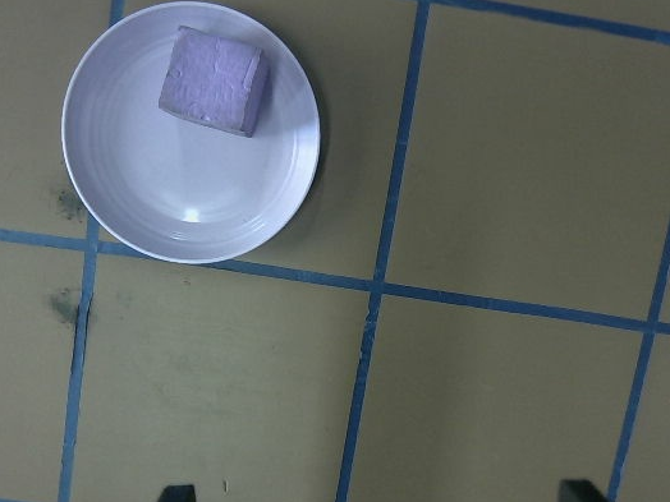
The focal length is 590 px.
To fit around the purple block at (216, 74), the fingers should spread 7 cm.
